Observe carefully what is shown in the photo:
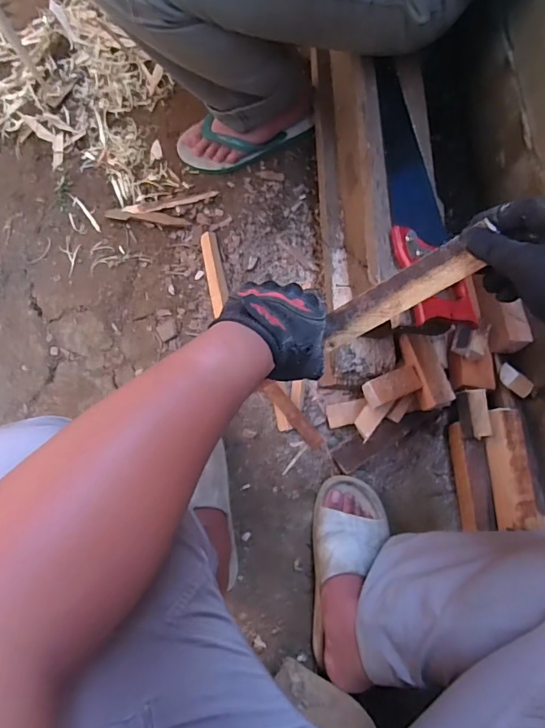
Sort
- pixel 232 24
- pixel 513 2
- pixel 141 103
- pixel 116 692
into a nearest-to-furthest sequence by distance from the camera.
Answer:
1. pixel 116 692
2. pixel 232 24
3. pixel 513 2
4. pixel 141 103

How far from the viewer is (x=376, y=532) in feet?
2.316

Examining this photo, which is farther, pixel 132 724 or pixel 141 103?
pixel 141 103

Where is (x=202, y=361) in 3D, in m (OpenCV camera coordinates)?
(-0.048, -0.002, 0.307)

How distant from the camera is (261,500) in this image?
76.4 cm

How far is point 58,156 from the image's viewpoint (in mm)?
866

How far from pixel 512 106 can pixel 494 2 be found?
17.8 cm

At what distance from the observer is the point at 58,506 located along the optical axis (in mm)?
231

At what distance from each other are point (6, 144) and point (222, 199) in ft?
1.389

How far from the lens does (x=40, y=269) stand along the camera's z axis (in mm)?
857

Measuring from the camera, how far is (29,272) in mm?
856

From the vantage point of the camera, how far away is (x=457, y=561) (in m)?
0.533

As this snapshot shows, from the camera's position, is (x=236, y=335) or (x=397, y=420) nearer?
(x=236, y=335)

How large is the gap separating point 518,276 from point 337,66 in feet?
2.178

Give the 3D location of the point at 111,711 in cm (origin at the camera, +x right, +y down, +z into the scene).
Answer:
(-9.6, 20.8, 27.3)

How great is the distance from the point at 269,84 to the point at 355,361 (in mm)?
452

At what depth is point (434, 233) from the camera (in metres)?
0.618

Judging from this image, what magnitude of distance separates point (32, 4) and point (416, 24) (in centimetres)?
77.0

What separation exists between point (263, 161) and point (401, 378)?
1.619ft

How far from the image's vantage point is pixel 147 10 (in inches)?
19.13

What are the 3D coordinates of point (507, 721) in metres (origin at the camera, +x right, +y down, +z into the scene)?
(0.192, 0.293, 0.373)

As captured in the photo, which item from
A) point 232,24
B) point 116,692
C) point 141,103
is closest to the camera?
point 116,692

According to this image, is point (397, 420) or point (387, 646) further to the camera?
point (397, 420)
